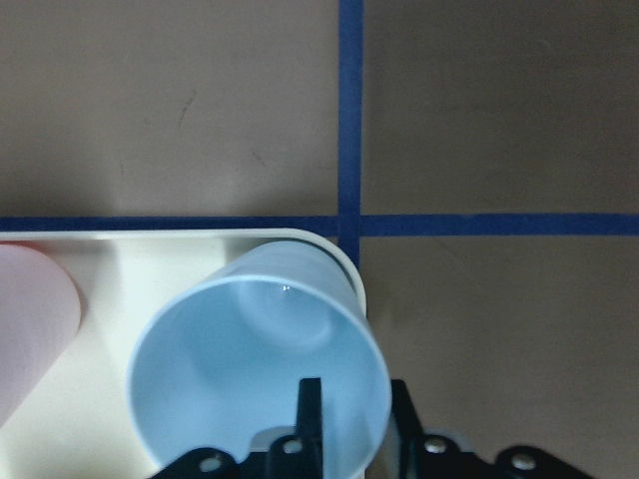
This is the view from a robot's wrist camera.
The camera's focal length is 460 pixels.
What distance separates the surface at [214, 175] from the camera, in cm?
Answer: 21.4 centimetres.
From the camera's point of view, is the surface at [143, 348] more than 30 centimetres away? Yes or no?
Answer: No.
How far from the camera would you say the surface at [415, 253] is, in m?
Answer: 0.221 metres.
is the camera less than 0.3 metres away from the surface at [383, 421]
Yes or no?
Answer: Yes.
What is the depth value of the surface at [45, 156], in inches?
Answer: 8.4 inches.
